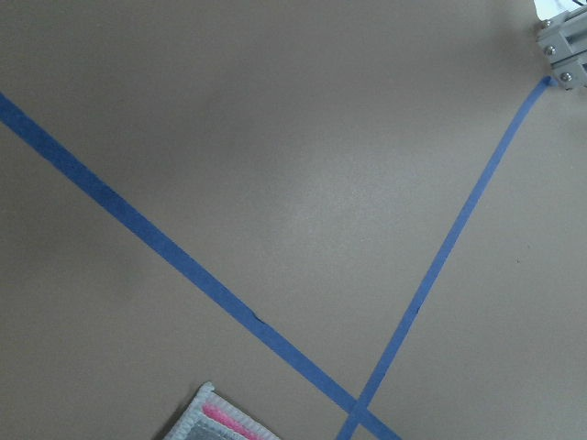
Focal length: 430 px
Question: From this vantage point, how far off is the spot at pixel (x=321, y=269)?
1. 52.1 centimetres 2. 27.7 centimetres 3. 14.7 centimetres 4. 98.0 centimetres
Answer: 2.

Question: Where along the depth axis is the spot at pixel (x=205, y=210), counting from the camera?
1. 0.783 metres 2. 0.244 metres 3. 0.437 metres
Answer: 2.

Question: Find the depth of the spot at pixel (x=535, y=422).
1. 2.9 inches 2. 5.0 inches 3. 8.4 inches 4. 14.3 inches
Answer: 4.

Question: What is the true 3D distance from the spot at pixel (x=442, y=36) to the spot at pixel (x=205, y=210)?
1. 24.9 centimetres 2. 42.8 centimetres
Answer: 1.

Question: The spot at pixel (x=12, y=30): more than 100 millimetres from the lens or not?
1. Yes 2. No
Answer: 1.

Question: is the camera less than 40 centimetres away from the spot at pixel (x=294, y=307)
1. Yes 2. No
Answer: 1.

